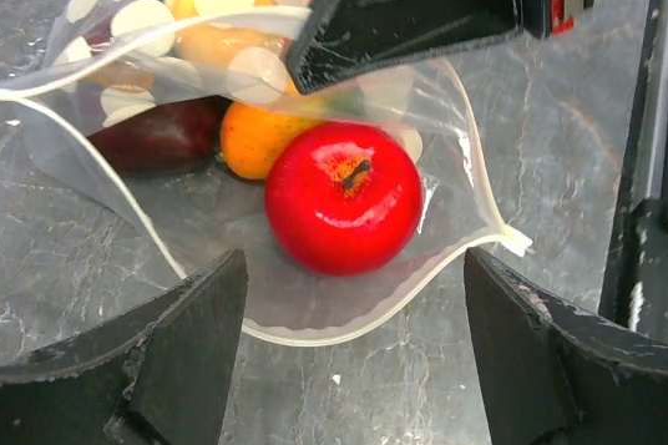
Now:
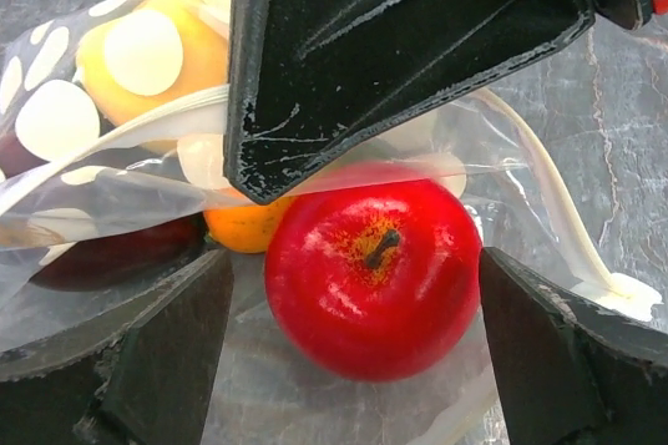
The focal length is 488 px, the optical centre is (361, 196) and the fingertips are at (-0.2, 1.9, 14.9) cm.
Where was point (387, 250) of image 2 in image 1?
[360, 173]
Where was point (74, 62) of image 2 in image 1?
out of view
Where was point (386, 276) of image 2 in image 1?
[355, 193]
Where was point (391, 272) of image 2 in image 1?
[359, 191]
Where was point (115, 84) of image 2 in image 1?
[194, 10]
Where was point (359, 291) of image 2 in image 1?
[334, 200]
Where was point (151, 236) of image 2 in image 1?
[180, 139]
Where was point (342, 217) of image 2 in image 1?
[333, 147]
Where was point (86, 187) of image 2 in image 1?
[159, 74]
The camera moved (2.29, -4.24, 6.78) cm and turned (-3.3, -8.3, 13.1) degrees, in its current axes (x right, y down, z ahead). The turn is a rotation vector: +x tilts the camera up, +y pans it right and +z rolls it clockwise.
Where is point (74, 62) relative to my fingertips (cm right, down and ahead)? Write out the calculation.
In image 1: out of view, so can't triangulate
Estimated depth ≈ 17.7 cm
Right of the camera ≈ -10.6 cm
Down from the camera ≈ -4.9 cm
From the fingertips = (right, down, depth) − fingertips = (-10.6, -4.9, 17.7) − (-0.2, 1.9, 14.9) = (-10.4, -6.8, 2.8) cm
Between the fingers? no
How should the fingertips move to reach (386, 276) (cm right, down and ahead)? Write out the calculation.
In image 1: (355, 193)
Lens distortion: small
Corrected for the turn = (355, 193) rotated by (3.3, 8.3, -13.1) degrees = (422, 158)
Disparity in y = 158 − 276 = -118 px
Pixels from centre = 158 − 196 = -38 px
Depth = (focal length × move down − pixels from centre × move ahead) ÷ disparity = (488 × (-4.24) − (-38) × 6.78) ÷ (-118) = (-2069.12 − (-257.64)) ÷ (-118) = -1811.48 ÷ (-118) = 15.4 cm
Right of the camera = (x − centre x) × depth ÷ focal length = (386 − 361) × 15.4 ÷ 488 = 0.8 cm
Down from the camera = (y − centre y) × depth ÷ focal length = (276 − 196) × 15.4 ÷ 488 = 2.5 cm
From the fingertips = (right, down, depth) − fingertips = (0.8, 2.5, 15.4) − (-0.2, 1.9, 14.9) = (1.0, 0.6, 0.5) cm
Between the fingers? yes
